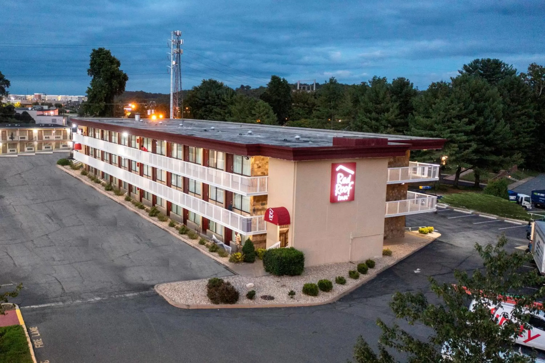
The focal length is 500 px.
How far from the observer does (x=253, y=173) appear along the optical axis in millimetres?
30625

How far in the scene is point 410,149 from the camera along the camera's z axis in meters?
33.9

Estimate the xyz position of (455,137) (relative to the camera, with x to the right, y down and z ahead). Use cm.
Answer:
(2177, -524, 5903)

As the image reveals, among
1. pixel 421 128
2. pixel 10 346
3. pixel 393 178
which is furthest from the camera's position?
pixel 421 128

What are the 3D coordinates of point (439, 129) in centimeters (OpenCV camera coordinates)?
(2018, -625, 6003)

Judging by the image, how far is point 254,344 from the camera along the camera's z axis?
19391mm

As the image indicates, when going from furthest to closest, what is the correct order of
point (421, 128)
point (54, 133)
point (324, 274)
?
1. point (54, 133)
2. point (421, 128)
3. point (324, 274)

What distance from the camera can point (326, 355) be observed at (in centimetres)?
1873

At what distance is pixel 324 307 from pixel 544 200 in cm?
4344

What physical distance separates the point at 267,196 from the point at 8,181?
108ft

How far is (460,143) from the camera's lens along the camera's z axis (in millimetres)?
60250

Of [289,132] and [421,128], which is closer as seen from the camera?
[289,132]

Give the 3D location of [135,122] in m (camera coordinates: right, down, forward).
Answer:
(-15.37, -6.64, 55.88)

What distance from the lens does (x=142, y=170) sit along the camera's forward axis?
45.3 metres

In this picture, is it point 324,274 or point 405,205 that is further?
point 405,205

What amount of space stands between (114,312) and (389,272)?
15873 mm

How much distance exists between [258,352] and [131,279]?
10.6 meters

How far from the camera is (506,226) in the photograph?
42.2 m

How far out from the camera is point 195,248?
32.4 meters

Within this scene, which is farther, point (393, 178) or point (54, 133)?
point (54, 133)

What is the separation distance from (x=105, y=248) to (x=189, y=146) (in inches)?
368

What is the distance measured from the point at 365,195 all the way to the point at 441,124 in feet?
113

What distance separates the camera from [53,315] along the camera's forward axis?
70.5 ft
